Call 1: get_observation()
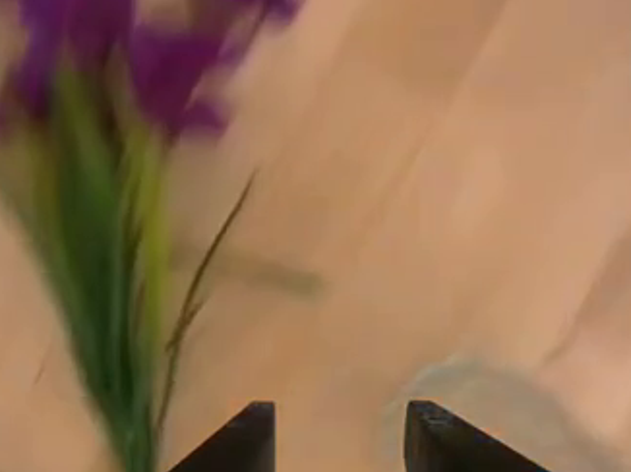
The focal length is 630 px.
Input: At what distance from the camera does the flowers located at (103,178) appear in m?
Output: The depth is 0.224 meters.
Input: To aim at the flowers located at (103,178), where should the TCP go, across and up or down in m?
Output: Needs 0.068 meters to the left and 0.026 meters up to point at the flowers located at (103,178).
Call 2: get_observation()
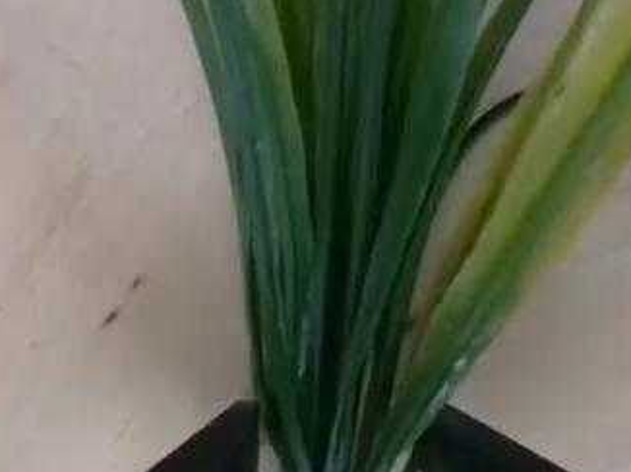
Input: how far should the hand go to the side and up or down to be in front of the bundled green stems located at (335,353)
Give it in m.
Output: 0.001 meters to the right and 0.018 meters up to line up with the bundled green stems located at (335,353).
